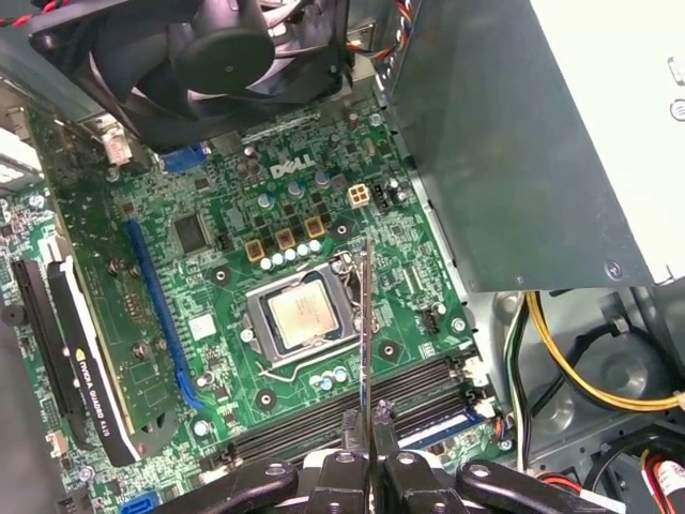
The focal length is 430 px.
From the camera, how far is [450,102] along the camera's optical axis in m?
0.186

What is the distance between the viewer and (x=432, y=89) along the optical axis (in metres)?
0.198

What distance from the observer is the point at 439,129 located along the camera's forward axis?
0.208 m

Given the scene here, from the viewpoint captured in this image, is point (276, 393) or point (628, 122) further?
point (276, 393)

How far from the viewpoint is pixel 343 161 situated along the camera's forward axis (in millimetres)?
255

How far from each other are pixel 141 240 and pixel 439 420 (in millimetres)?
194

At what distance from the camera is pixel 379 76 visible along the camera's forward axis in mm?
265

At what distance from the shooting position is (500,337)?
258 millimetres

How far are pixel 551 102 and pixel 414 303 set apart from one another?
14.6 cm

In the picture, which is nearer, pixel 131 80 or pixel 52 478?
pixel 131 80

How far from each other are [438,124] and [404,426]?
160 mm

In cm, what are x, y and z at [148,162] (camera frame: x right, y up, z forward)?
(-11.1, 5.8, 24.3)

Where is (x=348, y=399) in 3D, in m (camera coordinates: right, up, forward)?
(0.004, -0.078, 0.240)

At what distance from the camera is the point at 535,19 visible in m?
0.117

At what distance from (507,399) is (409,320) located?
0.075 metres

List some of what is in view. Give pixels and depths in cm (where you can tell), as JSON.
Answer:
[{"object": "ram", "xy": [368, 321]}, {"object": "graphics card", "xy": [75, 344], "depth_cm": 17.0}, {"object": "fan", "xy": [236, 53], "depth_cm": 15.0}, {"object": "power supply box", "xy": [535, 138], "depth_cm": 13.7}, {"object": "CPU socket", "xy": [305, 316], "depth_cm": 23.8}]

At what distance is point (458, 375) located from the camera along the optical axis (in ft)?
0.761

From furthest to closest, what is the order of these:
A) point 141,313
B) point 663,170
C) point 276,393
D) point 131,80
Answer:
1. point 276,393
2. point 141,313
3. point 131,80
4. point 663,170
